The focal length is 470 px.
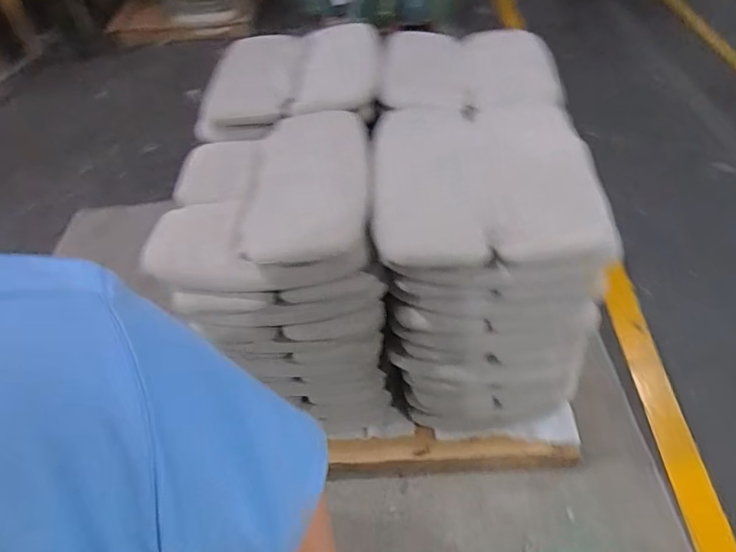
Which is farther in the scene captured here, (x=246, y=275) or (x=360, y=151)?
(x=360, y=151)

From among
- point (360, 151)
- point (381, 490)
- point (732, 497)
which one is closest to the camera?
point (360, 151)

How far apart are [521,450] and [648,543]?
19.23 inches

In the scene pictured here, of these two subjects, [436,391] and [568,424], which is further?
[568,424]

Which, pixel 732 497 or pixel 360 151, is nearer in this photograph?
pixel 360 151

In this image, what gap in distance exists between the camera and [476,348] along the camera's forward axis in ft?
3.39

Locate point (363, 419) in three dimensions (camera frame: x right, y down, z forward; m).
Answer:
(-0.012, 0.395, 1.307)

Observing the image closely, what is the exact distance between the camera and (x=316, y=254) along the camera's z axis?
821mm

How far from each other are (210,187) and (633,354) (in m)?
1.54

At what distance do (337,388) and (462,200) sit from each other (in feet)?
1.89

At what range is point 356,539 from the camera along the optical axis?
126.6 centimetres

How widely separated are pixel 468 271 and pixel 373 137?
36.8 centimetres

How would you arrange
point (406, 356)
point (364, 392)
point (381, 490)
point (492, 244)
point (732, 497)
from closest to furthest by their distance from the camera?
point (492, 244) → point (406, 356) → point (364, 392) → point (381, 490) → point (732, 497)

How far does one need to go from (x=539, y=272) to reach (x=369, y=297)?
322mm

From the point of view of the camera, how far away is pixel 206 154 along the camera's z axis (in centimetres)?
112.1

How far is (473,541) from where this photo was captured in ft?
4.10

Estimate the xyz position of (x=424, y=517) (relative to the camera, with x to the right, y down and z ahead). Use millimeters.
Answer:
(155, 661, 1300)

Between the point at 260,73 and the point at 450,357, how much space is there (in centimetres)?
92.3

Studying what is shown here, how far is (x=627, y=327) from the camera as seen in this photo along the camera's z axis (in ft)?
5.74

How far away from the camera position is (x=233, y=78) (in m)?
1.32

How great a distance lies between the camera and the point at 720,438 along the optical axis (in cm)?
167.7

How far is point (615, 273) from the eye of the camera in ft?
5.69

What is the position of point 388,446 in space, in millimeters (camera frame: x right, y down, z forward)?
(57, 473, 1318)
